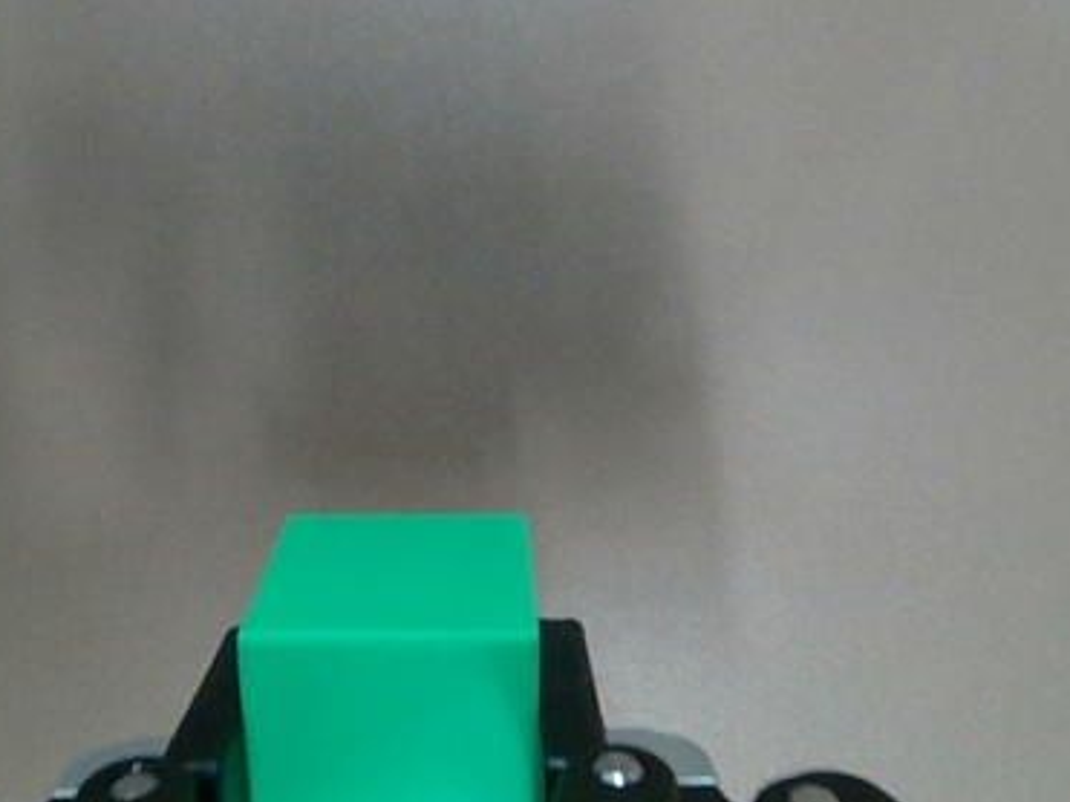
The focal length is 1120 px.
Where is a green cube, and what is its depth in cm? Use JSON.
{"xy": [390, 633], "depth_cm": 12.6}
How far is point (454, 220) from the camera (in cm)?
23.3
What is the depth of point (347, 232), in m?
0.233
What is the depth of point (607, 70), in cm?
23.7
